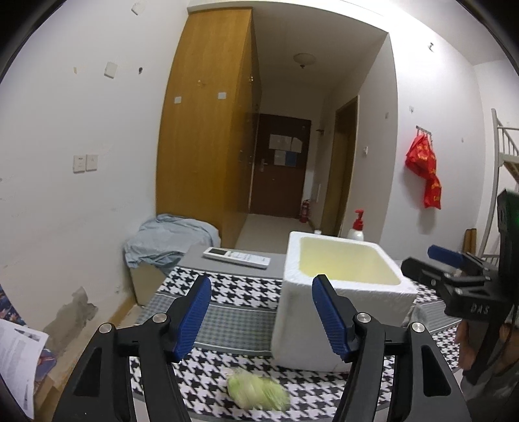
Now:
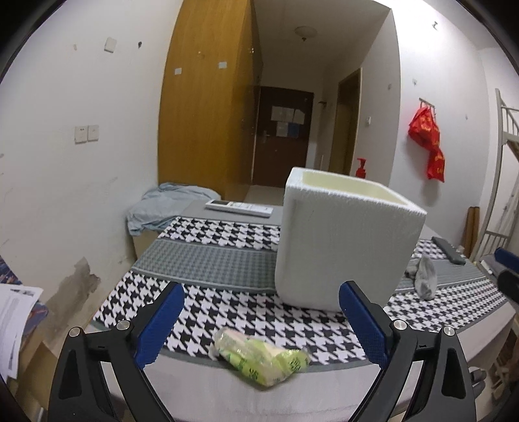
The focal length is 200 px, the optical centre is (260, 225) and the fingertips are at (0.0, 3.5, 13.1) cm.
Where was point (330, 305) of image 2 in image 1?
[322, 367]
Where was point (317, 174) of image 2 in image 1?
[313, 239]
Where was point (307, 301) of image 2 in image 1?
[301, 364]
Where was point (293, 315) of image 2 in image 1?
[287, 377]
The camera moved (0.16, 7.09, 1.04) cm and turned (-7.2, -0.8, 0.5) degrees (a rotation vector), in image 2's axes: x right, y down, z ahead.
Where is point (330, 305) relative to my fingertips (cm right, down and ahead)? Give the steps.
Same point in image 1: (322, 367)
Lens distortion: too large to triangulate
Estimated depth ≈ 24.5 cm
Right of the camera ≈ 9.5 cm
Down from the camera ≈ 10.8 cm
From the fingertips = (right, down, depth) - fingertips = (9.5, 10.8, 24.5) - (0.0, 3.5, 13.1) = (9.5, 7.3, 11.4) cm
Between the fingers? no
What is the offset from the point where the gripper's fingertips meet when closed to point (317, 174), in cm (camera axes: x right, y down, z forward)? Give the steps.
Same point in image 1: (313, 239)
Lens distortion: too large to triangulate
Estimated depth ≈ 33.6 cm
Right of the camera ≈ 9.9 cm
Down from the camera ≈ -9.2 cm
From the fingertips = (right, down, depth) - fingertips = (9.9, -9.2, 33.6) - (0.0, 3.5, 13.1) = (9.9, -12.7, 20.5) cm
Between the fingers? no
